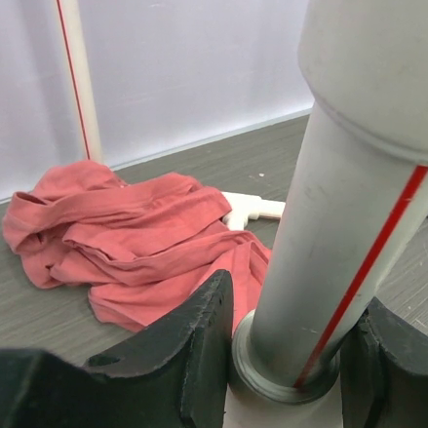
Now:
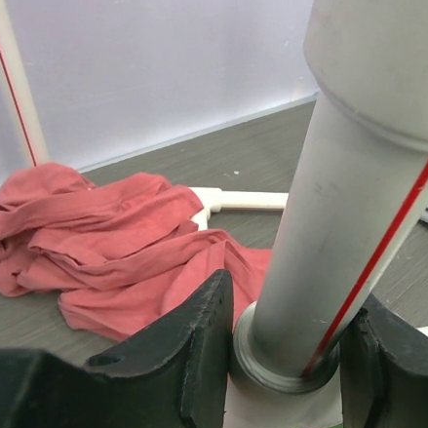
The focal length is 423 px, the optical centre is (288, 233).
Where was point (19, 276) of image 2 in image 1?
[52, 268]
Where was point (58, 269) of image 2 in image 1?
[89, 263]
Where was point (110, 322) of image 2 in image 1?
[137, 316]
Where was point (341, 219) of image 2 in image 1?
moved
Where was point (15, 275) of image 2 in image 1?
[48, 267]
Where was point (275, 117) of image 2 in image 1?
[301, 121]
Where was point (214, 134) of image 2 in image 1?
[242, 136]
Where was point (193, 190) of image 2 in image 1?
[224, 193]
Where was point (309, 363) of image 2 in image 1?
moved
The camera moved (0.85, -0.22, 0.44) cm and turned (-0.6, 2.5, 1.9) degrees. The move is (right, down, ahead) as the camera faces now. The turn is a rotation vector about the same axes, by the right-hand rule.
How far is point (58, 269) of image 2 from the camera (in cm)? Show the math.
In image 1: (89, 263)
Lens distortion: small
Without the rotation = (89, 263) rotated by (0.6, -2.5, -1.9) degrees = (67, 266)
Parallax in x = 67 - 58 = 9 px, too small to triangulate
Depth by eye ~ 43.0 cm
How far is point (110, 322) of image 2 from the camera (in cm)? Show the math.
In image 1: (137, 316)
Lens distortion: small
Without the rotation = (137, 316) rotated by (0.6, -2.5, -1.9) degrees = (119, 318)
Parallax in x = 119 - 110 = 9 px, too small to triangulate
Depth by eye ~ 41.9 cm
